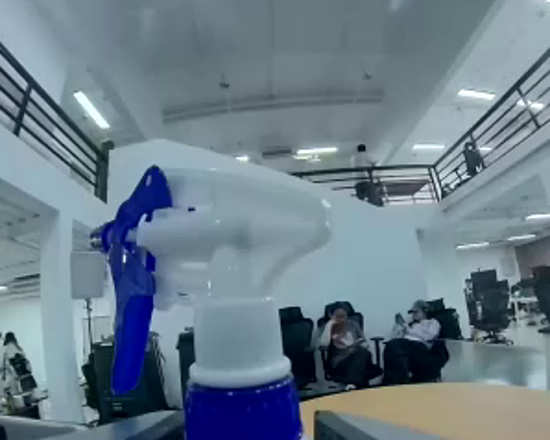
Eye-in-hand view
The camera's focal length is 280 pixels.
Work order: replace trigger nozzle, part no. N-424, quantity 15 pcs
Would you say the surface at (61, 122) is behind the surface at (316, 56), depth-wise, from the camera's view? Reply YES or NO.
NO

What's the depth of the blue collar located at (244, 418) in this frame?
0.2 ft

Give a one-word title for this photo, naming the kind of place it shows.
Workspace

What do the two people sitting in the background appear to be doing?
resting in office chairs

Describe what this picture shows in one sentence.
A white and blue trigger spray head fills the foreground of a large white indoor space, with two people seated in chairs behind it and railed upper walkways above.

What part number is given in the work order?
N-424

